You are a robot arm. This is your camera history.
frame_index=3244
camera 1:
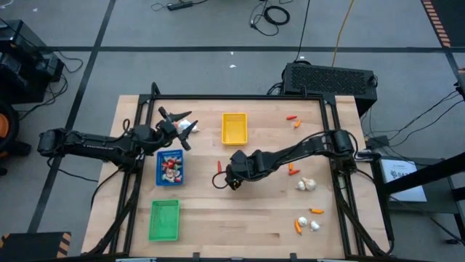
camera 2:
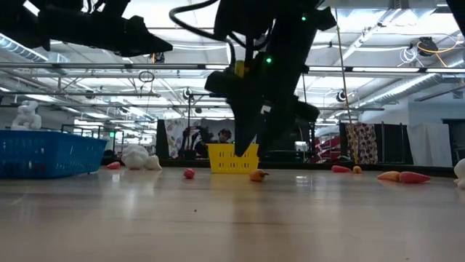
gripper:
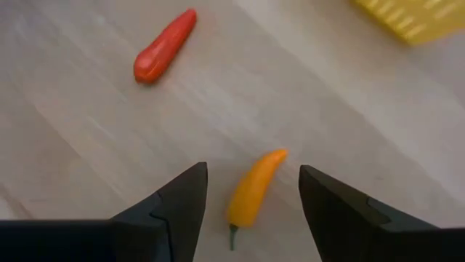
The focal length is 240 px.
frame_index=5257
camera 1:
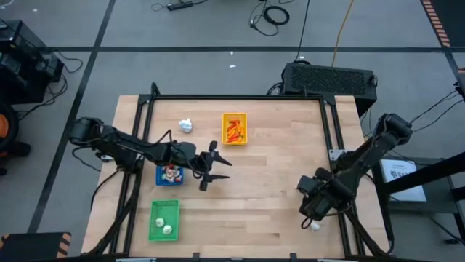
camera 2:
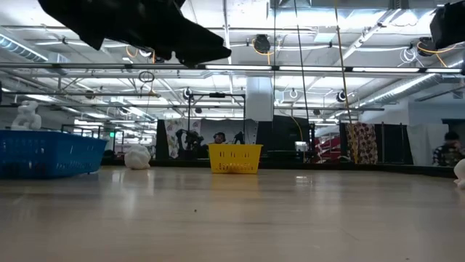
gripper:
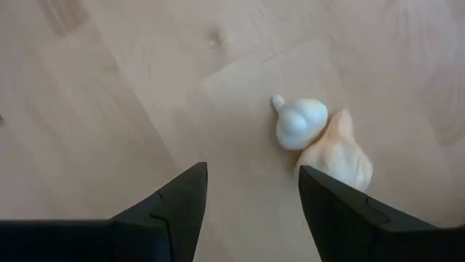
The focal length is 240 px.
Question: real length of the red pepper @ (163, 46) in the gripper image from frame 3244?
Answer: 5.4 cm

